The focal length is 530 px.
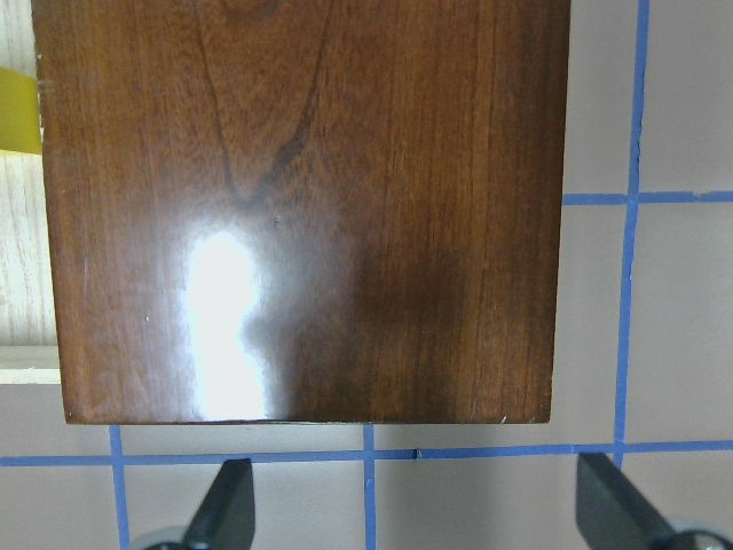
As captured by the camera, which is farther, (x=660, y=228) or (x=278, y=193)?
(x=660, y=228)

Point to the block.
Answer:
(18, 111)

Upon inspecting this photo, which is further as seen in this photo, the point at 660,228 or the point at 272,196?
the point at 660,228

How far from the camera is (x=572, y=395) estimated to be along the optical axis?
51.1 centimetres

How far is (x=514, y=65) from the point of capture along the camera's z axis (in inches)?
10.33

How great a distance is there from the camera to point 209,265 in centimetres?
27.5

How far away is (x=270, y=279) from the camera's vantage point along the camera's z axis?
0.276 meters

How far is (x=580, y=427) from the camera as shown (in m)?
0.516

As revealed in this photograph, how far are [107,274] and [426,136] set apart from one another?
17.9 centimetres

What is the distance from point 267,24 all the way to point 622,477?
0.243 metres

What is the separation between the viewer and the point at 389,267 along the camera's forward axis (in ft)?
0.904

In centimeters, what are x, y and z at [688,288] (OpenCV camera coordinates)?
(29.8, 1.3, 49.7)

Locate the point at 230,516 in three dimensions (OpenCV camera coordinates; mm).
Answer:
(-33, 57, 124)

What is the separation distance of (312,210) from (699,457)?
484 millimetres

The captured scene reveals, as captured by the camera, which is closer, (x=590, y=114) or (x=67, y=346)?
(x=67, y=346)

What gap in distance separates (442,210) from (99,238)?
0.177 meters

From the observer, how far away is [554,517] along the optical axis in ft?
1.738

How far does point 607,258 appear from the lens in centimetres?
49.2
